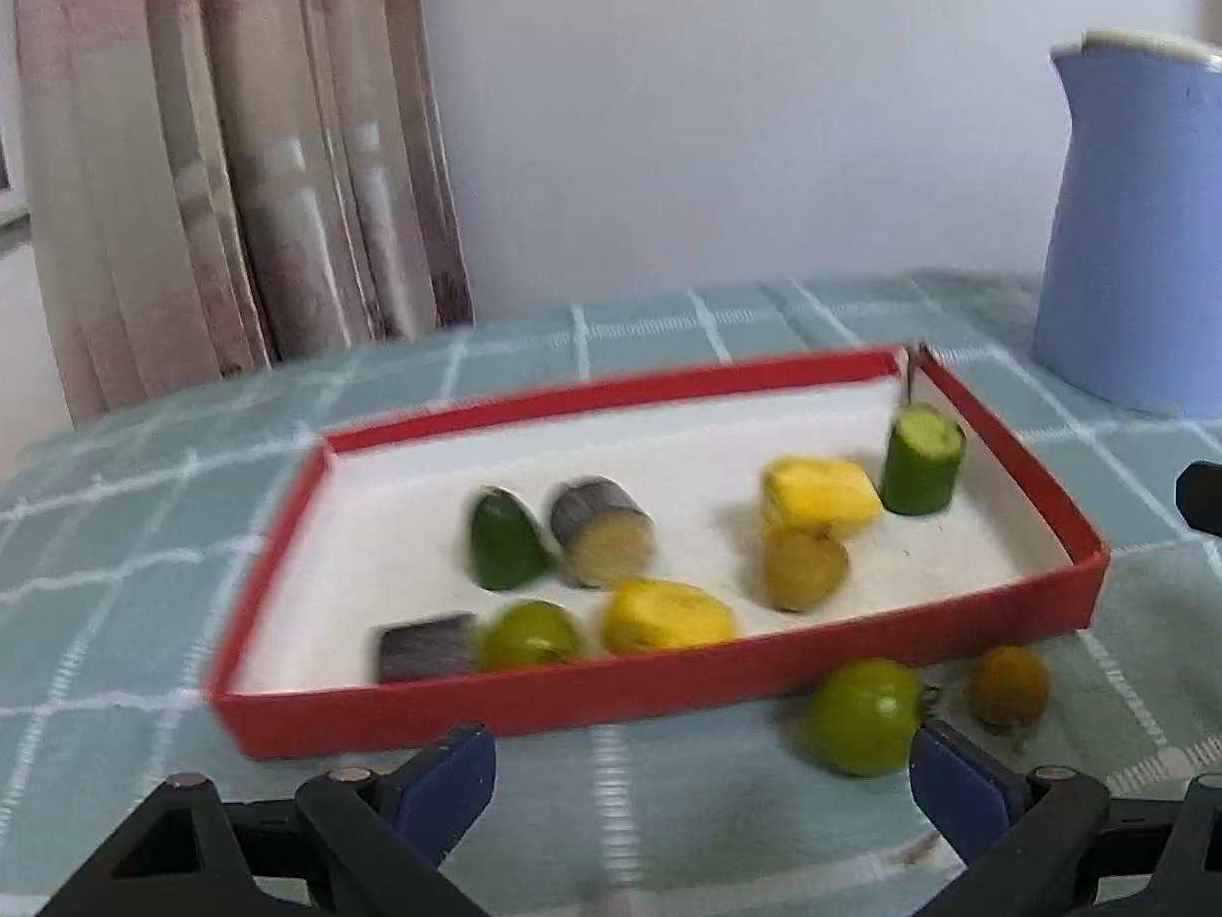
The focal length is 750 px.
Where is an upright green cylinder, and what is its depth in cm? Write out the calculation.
Pixel: (924, 460)
Opposite edges: (886, 454), (959, 469)
Apparent size = √((959 - 886)² + (469 - 454)²) = 75 px
Physical size ≈ 3.2 cm
Distance = focal length · physical size / apparent size = 750 · 3.2 / 75 = 32.0 cm
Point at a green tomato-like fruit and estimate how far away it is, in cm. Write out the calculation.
Pixel: (867, 715)
Opposite edges: (844, 774), (880, 659)
Apparent size = √((880 - 844)² + (774 - 659)²) = 121 px
Physical size ≈ 3.5 cm
Distance = focal length · physical size / apparent size = 750 · 3.5 / 121 = 21.7 cm
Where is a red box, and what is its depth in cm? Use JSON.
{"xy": [662, 698], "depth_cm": 22.9}
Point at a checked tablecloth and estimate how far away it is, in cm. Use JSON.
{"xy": [1212, 688], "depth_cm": 22.8}
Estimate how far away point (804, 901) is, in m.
0.19
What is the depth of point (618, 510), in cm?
27.2
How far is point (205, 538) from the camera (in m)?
0.34
